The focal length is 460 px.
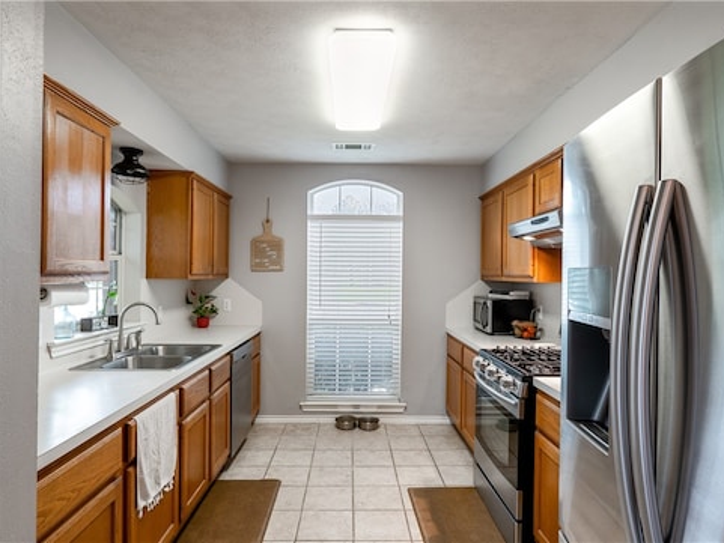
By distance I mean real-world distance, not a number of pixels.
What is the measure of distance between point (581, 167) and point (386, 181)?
3.23m

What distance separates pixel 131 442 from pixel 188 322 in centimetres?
239

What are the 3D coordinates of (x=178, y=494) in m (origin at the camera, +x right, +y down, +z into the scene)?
(-0.92, 1.11, 2.27)

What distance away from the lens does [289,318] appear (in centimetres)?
436

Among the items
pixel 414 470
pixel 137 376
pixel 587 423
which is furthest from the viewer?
pixel 414 470

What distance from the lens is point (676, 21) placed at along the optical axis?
5.50 ft

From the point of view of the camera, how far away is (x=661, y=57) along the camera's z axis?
5.79ft

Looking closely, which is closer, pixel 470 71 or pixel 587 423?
pixel 587 423

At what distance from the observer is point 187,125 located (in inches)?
124

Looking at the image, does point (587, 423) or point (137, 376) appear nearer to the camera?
point (587, 423)

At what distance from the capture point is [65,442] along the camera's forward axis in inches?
52.9

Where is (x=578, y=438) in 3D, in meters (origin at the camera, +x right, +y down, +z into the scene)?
(0.56, 0.43, 1.19)

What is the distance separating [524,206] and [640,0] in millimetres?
1571

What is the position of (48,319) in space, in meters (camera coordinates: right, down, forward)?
(-1.57, 0.24, 2.28)

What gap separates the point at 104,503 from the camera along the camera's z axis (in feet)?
5.18

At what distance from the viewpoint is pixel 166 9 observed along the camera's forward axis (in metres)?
1.80

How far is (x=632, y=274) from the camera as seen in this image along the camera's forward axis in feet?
2.84

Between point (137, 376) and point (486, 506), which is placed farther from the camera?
point (486, 506)

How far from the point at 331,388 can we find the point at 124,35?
333cm

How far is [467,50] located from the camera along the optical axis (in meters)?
2.09

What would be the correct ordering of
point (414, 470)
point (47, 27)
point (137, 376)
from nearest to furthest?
point (47, 27) → point (137, 376) → point (414, 470)

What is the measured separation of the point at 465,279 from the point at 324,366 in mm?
1604

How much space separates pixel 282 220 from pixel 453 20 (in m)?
2.79
